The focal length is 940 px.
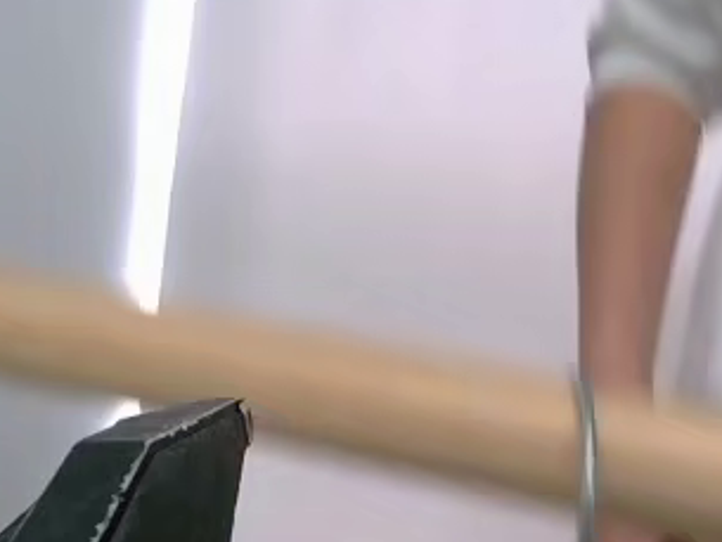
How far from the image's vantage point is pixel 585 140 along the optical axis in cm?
57.9

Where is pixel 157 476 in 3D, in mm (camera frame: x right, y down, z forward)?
(-16, 17, 76)

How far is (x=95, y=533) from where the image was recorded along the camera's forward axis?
68 mm

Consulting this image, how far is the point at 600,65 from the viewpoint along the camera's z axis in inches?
22.62

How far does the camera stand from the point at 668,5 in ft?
1.769

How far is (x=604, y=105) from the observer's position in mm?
567

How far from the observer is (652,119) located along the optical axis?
55.0 cm

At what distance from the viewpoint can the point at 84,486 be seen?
0.073m

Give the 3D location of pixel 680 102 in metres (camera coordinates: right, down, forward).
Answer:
(0.190, -0.100, 0.551)

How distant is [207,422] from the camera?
9.1cm

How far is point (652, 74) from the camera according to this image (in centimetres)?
55.2
